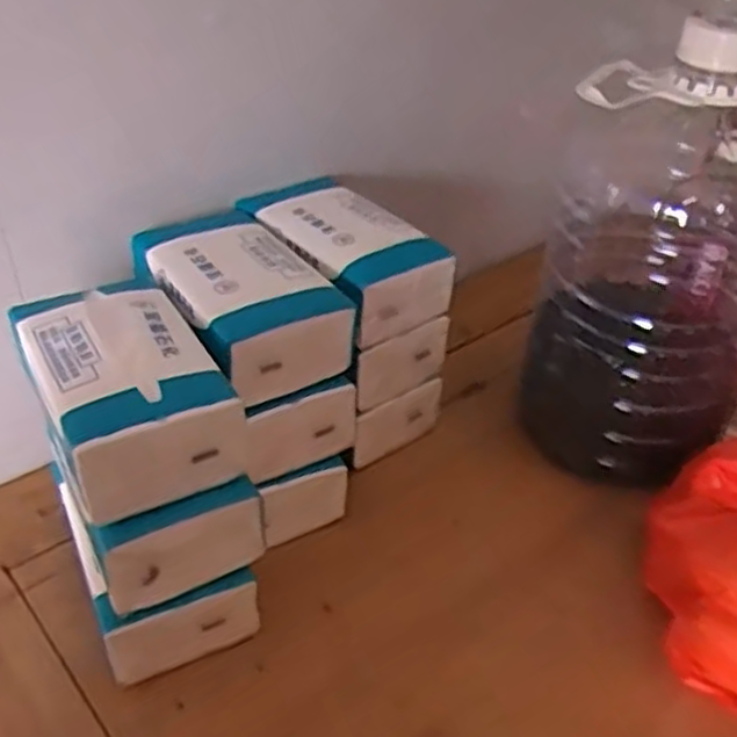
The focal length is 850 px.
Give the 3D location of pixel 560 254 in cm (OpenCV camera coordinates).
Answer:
(15.9, -9.5, 69.5)

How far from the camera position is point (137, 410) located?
1.489 ft

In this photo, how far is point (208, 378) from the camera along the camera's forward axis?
471mm

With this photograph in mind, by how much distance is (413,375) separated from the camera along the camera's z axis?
650 mm

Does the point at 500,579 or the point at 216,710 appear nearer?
the point at 216,710

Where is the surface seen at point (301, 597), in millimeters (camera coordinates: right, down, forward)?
(-44, 150, 567)

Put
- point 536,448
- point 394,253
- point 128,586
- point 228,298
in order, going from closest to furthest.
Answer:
1. point 128,586
2. point 228,298
3. point 394,253
4. point 536,448

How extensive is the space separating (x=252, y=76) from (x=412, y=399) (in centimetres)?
30.8

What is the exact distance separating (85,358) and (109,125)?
251 mm

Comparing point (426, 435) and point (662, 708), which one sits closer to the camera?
point (662, 708)

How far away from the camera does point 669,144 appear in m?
0.626

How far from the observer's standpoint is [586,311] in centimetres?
61.0

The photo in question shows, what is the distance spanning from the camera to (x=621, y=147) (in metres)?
0.624

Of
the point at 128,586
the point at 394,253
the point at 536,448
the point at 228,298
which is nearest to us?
the point at 128,586

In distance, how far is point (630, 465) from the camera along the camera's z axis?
0.669m

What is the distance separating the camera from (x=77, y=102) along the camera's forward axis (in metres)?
0.615

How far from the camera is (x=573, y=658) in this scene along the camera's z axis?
53.6cm

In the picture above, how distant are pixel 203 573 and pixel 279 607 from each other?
0.271 ft

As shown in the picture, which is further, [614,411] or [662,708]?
[614,411]

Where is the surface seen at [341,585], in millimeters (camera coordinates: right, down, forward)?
(-17, 144, 576)

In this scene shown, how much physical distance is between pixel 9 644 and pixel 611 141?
527 mm

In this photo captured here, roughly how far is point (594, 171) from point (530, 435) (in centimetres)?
22.4

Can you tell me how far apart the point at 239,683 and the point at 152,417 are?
0.597ft
